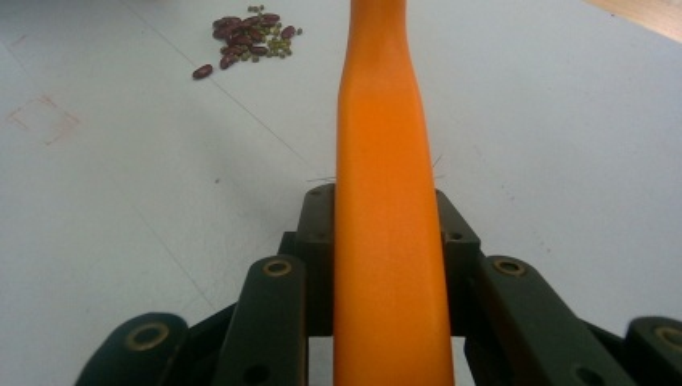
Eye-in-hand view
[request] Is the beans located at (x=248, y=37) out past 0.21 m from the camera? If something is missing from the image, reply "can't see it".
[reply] yes
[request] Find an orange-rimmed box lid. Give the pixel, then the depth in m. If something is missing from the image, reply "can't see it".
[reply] can't see it
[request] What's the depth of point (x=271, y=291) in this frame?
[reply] 0.065 m.
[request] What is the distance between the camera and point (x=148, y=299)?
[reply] I'd say 0.175 m.
